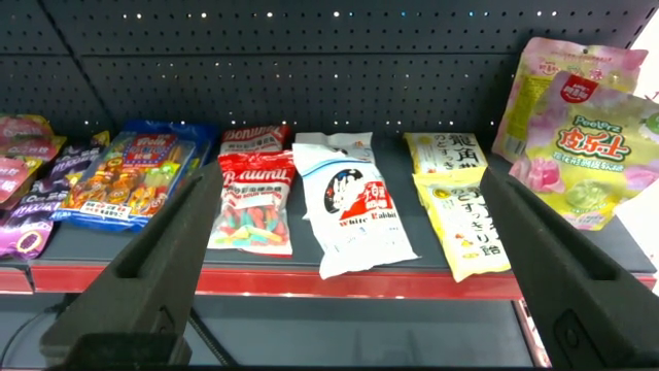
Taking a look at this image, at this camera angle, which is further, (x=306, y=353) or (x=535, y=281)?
(x=306, y=353)

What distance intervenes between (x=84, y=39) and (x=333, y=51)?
394mm

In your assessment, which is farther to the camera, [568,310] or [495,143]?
[495,143]

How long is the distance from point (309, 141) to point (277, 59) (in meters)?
0.143

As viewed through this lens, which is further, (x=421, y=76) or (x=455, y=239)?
(x=421, y=76)

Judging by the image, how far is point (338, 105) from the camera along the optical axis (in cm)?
60.3

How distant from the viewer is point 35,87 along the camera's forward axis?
0.594 metres

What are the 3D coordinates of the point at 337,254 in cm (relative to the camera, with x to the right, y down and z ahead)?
(0.9, 8.2, 44.1)

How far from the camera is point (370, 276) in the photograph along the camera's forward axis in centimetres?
44.8

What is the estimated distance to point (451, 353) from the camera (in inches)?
29.84

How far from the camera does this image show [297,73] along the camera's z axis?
56.1 centimetres

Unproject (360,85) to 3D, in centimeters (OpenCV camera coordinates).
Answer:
(5.2, -18.0, 57.4)

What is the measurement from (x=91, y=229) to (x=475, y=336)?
2.623 feet

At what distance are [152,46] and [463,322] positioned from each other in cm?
85.1

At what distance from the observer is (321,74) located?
562 millimetres

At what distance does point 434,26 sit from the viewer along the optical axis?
502 mm

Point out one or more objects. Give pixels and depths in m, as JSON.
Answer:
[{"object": "snack bags", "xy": [354, 206], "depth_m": 0.475}]

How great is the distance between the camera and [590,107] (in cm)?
44.4
